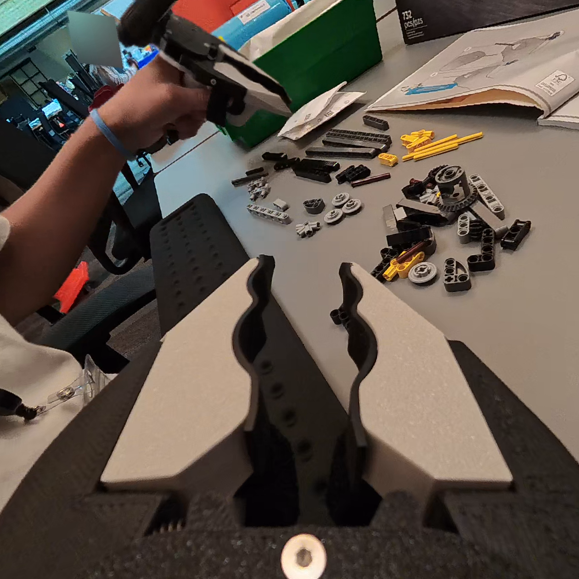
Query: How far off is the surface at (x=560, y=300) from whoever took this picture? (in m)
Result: Roughly 0.187 meters.
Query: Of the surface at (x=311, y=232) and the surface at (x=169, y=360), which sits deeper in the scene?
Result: The surface at (x=311, y=232).
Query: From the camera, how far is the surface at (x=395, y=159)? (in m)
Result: Roughly 0.361 meters.
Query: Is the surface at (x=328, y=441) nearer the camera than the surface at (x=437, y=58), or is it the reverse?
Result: The surface at (x=328, y=441).
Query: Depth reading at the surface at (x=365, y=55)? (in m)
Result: Roughly 0.602 meters.
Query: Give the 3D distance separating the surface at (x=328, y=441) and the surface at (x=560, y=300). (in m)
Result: Roughly 0.142 meters.
